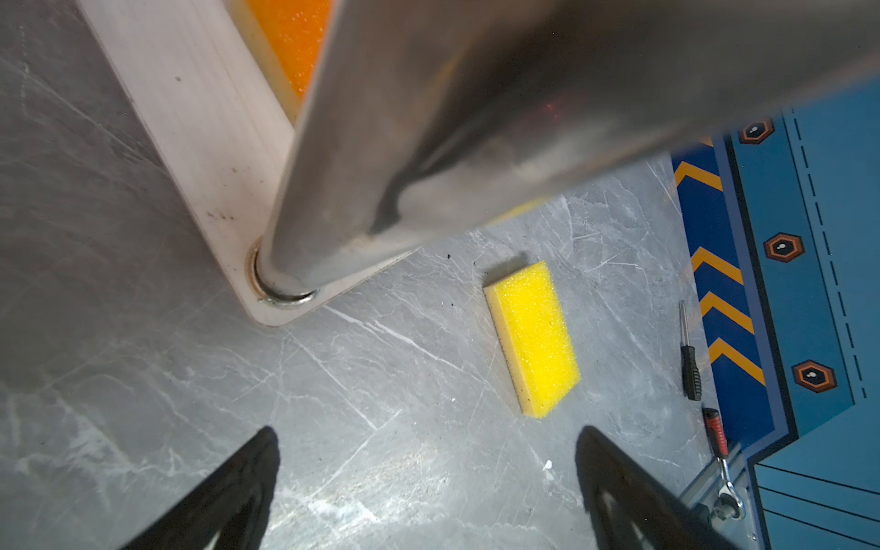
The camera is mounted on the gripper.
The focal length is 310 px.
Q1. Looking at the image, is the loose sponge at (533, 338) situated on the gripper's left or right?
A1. Right.

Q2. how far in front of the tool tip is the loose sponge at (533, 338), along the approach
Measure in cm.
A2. 16.2 cm.

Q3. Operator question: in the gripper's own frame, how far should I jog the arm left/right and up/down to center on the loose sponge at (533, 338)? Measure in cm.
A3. Right by 9.4 cm, down by 9.0 cm.

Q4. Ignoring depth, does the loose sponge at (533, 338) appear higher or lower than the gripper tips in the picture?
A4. Higher.

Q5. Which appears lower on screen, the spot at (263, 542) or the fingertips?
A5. The spot at (263, 542).

